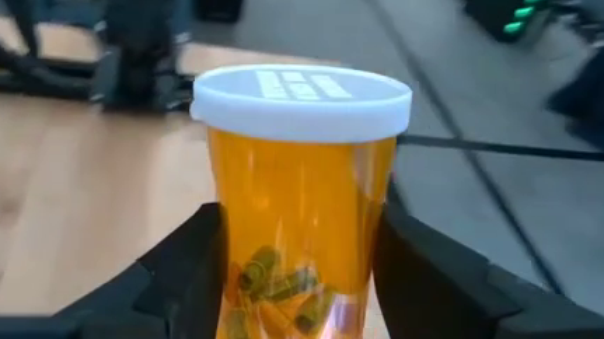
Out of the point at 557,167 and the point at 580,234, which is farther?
the point at 557,167

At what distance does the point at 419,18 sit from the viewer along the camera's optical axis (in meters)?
3.364

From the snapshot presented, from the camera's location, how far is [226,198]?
9.5 cm

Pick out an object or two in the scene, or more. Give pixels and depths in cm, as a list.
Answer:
- white cap [302, 107]: 8.1 cm

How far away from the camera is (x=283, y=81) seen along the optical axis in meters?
0.097

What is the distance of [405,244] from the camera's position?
8.6 cm

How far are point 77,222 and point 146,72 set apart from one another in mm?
238

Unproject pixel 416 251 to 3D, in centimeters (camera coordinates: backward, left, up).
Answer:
(-8.2, -2.0, -1.4)

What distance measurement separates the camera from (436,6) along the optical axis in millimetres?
3607

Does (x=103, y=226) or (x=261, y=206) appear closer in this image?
(x=261, y=206)

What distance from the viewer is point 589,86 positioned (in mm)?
2844

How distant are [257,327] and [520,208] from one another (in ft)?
7.545

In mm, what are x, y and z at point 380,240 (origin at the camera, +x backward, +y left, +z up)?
(-97, -16, -15)

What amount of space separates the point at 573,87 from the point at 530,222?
4.191 ft

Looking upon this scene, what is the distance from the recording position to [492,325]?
6.3 cm

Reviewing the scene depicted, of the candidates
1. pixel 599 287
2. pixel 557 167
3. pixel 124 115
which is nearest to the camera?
pixel 124 115

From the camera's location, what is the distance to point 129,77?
2.028 ft

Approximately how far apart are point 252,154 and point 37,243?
1.547 ft
